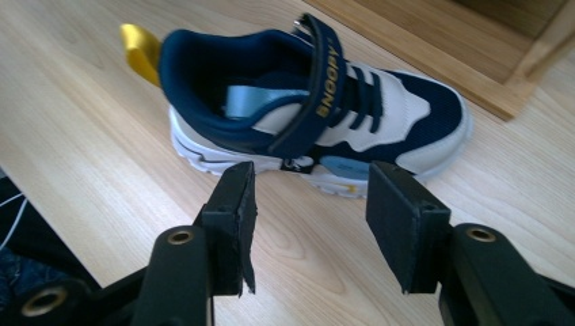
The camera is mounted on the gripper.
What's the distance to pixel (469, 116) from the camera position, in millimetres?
201 mm

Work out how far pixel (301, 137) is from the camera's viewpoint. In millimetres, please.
164 mm

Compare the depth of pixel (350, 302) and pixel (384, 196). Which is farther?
Pixel (350, 302)

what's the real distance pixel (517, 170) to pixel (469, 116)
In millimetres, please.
68 mm

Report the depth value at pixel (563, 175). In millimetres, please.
221 mm

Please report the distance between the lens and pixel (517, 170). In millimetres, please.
225 mm

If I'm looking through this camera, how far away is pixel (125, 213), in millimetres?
242 mm

